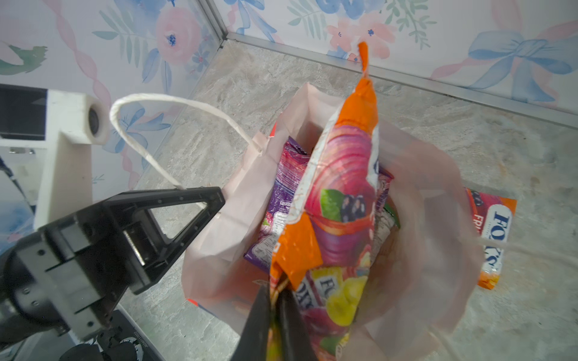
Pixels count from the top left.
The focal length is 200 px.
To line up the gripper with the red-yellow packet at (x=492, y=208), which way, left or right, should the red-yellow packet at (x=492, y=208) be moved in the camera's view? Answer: Left.
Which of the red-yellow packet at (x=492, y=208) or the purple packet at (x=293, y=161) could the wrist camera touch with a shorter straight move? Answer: The purple packet.
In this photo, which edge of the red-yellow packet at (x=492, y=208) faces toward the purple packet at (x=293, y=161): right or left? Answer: Left.
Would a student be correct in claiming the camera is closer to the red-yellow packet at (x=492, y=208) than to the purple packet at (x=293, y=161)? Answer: No.
